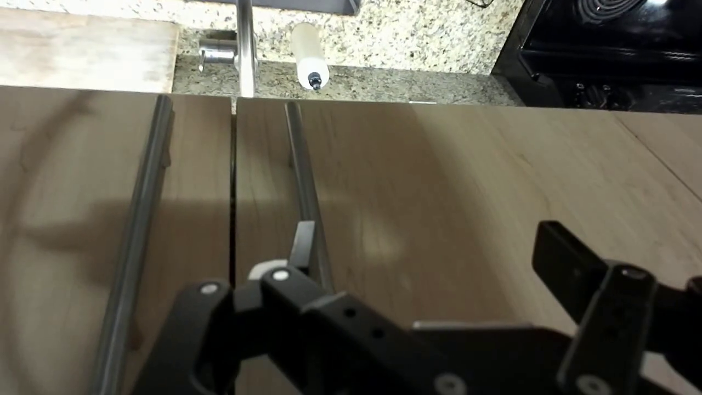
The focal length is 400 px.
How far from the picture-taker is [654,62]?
1057mm

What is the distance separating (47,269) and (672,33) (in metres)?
1.368

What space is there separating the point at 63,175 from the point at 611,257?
385 millimetres

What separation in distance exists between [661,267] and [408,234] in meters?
0.196

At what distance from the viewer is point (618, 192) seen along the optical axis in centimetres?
35.5

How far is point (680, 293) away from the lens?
116 millimetres

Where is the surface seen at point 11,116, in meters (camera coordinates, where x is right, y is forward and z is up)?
(-0.242, 0.285, 0.059)

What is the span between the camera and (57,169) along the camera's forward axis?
26.0 cm

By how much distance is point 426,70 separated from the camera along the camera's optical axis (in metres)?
1.056

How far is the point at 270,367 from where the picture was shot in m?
0.200

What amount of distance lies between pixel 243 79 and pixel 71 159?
0.366 meters

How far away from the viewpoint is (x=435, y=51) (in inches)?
40.23

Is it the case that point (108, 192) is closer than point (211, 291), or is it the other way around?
point (211, 291)

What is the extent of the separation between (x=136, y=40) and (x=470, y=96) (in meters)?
0.757

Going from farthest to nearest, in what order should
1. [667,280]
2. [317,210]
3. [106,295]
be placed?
[667,280] > [317,210] > [106,295]

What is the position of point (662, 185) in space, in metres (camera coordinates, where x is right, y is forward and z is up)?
(0.287, 0.374, 0.012)

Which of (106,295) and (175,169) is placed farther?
(175,169)

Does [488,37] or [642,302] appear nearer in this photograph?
[642,302]

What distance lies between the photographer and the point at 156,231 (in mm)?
244

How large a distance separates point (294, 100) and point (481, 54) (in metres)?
0.843

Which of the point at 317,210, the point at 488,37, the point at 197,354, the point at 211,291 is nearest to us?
the point at 197,354

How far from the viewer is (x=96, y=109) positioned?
305 millimetres

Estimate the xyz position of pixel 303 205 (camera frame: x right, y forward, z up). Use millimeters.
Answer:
(-33, 267, -5)
